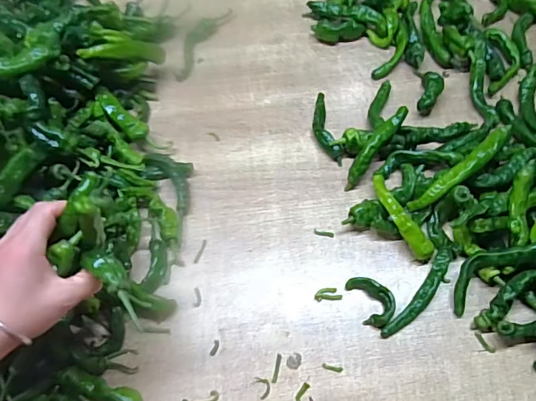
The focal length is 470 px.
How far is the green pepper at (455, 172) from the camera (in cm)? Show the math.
Edges: (412, 211), (509, 131)
Physical size ~ 15.9 cm
Size in pixels = sqrt((509 - 412)**2 + (211 - 131)**2) = 126 px
Depth = focal length * physical size / size in pixels = 470 * 15.9 / 126 = 59.3 cm
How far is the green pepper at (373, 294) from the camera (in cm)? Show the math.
Edges: (355, 277), (383, 328)
Physical size ~ 7.0 cm
Size in pixels = sqrt((383 - 355)**2 + (328 - 277)**2) = 58 px
Depth = focal length * physical size / size in pixels = 470 * 7.0 / 58 = 56.7 cm
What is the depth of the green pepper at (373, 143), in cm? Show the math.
Edges: (406, 107), (345, 188)
Physical size ~ 13.5 cm
Size in pixels = sqrt((406 - 345)**2 + (188 - 107)**2) = 101 px
Depth = focal length * physical size / size in pixels = 470 * 13.5 / 101 = 62.8 cm
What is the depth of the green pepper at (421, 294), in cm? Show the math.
Edges: (450, 244), (384, 338)
Physical size ~ 13.9 cm
Size in pixels = sqrt((450 - 384)**2 + (338 - 244)**2) = 115 px
Depth = focal length * physical size / size in pixels = 470 * 13.9 / 115 = 56.8 cm
